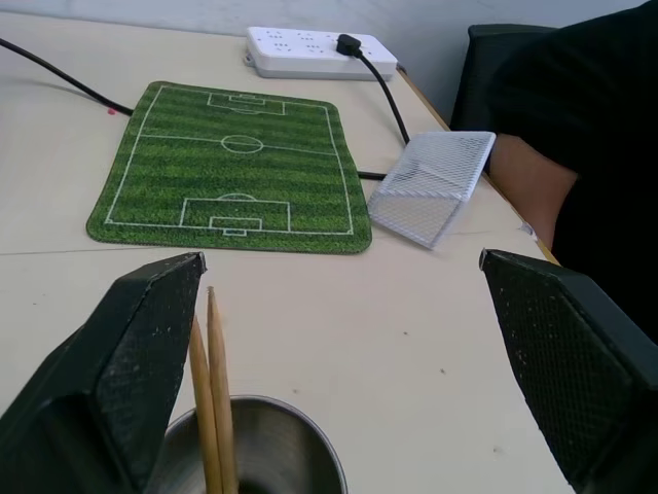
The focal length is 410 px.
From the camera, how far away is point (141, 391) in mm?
66

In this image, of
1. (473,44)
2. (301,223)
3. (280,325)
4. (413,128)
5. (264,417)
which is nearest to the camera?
(264,417)

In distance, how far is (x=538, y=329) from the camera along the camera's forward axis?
77mm

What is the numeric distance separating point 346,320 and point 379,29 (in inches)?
21.03

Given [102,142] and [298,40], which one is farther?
[298,40]

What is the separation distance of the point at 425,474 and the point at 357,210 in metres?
0.20

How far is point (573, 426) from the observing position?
0.220 feet

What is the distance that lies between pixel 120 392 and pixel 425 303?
257mm

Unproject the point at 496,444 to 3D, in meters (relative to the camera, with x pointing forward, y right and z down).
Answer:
(0.225, 0.097, 0.113)

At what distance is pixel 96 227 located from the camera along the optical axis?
0.27 metres

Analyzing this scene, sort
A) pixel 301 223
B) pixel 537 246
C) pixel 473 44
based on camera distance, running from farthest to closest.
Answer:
1. pixel 473 44
2. pixel 537 246
3. pixel 301 223

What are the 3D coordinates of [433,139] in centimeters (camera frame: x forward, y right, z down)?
(38.2, 10.4, -9.9)

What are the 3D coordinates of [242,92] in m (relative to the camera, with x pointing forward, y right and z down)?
(0.458, -0.092, -0.172)

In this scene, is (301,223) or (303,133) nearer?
(301,223)

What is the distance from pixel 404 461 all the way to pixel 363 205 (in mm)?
200

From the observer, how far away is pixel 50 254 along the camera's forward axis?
25.5cm

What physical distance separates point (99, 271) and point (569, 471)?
26.2cm

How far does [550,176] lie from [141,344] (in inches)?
17.24

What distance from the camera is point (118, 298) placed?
0.07 meters

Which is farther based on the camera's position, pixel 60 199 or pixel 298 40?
pixel 298 40

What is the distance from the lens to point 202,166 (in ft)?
1.12

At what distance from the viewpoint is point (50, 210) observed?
0.28 metres

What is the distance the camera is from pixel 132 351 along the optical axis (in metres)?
0.06
